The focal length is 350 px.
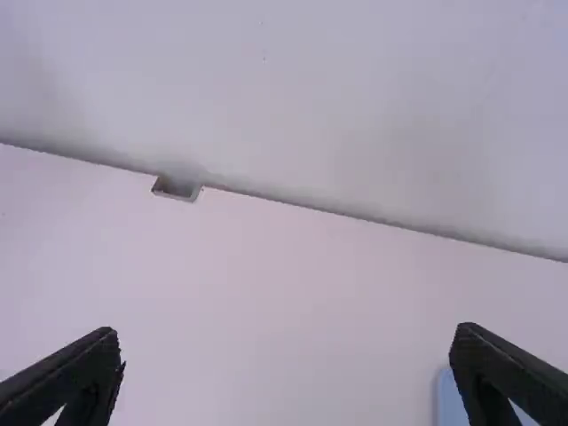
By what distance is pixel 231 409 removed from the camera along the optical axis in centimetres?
33.7

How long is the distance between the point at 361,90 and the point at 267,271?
228 mm

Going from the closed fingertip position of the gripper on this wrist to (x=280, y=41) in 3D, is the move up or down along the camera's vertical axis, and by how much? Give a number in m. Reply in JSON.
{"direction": "up", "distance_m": 0.198}

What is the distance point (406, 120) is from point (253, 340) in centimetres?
28.3

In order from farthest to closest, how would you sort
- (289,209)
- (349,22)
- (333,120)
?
(289,209)
(333,120)
(349,22)

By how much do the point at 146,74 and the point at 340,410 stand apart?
41.1 centimetres

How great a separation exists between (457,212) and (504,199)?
2.19 inches

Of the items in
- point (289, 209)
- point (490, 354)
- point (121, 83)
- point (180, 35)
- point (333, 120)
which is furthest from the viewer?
point (289, 209)

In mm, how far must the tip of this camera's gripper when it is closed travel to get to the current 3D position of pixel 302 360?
296

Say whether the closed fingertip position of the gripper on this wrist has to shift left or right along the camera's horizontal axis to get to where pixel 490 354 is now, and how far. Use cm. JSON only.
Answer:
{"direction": "right", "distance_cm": 4.5}

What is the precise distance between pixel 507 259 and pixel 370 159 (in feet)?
0.77

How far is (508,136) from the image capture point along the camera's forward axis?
1.139 feet

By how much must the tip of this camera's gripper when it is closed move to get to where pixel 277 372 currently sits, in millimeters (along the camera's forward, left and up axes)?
(264, 9, -126)

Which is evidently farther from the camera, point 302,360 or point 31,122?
point 31,122

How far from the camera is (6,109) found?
49.0 cm

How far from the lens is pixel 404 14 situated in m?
0.28

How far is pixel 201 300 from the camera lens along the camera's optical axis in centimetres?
39.7

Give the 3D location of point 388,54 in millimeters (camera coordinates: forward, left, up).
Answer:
(308, -92, 145)

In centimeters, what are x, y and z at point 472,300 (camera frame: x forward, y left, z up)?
(41.8, -22.7, -10.1)

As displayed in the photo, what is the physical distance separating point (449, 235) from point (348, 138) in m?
0.22

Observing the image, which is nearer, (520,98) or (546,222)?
(520,98)

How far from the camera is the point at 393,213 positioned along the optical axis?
0.48 metres

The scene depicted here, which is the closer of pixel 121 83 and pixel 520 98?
pixel 520 98

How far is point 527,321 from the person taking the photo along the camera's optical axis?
407 mm

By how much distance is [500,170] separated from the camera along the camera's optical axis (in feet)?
1.26

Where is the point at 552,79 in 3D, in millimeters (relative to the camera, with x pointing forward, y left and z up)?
(294, -228, 118)

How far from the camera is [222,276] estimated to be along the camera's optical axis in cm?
41.6
